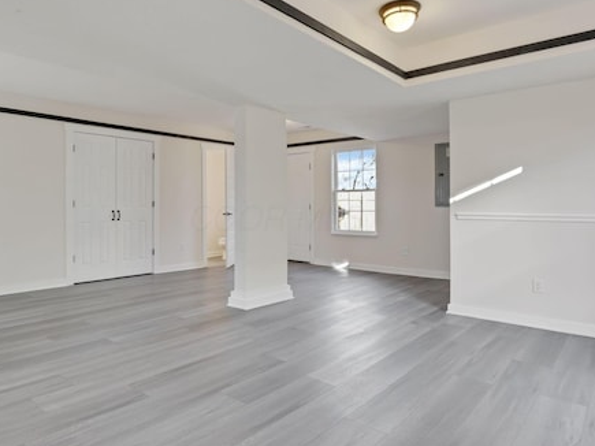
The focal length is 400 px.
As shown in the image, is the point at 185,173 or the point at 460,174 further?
the point at 185,173

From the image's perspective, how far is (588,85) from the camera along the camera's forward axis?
3.63 meters

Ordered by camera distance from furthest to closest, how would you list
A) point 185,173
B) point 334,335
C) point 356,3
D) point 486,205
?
point 185,173 → point 486,205 → point 334,335 → point 356,3

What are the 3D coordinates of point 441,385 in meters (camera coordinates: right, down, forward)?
(0.89, 1.01, 2.60)

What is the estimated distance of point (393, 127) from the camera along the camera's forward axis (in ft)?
19.4

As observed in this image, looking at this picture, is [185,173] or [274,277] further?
[185,173]

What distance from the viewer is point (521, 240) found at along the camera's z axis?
3.99 meters

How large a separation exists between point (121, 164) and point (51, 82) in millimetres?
1762

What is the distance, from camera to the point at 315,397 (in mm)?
2383

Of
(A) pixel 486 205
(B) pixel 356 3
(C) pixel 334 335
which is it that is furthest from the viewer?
(A) pixel 486 205

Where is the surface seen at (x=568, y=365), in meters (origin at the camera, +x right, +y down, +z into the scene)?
(1.90, 1.00, 2.96)

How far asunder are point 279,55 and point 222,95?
1275 mm

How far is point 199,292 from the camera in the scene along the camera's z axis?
522 centimetres

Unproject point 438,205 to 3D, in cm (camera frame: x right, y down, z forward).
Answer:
(220, -27, 648)

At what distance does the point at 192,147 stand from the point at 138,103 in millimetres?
1652

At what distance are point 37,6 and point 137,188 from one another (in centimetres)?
424

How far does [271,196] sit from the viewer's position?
4.75 metres

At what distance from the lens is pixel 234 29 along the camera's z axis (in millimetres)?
2548

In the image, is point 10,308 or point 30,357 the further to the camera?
point 10,308

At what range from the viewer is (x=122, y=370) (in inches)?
107

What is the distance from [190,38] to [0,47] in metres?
1.44

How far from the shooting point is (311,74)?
3466 millimetres

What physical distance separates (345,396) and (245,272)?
7.43 ft
